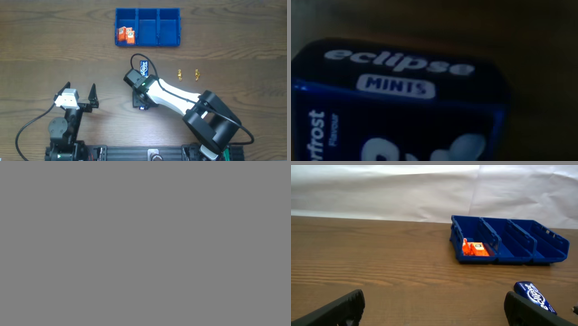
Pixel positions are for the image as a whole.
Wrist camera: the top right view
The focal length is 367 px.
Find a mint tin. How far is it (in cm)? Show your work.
Location: (397, 154)
Endpoints: (295, 158), (490, 158)
Size in pixels = 490 - 295 = 195 px
Physical size ~ 3.8 cm
Distance from the camera = focal length * physical size / size in pixels = 367 * 3.8 / 195 = 7.2 cm
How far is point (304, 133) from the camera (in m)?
0.07
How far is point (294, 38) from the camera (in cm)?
8.3
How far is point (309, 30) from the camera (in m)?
0.08
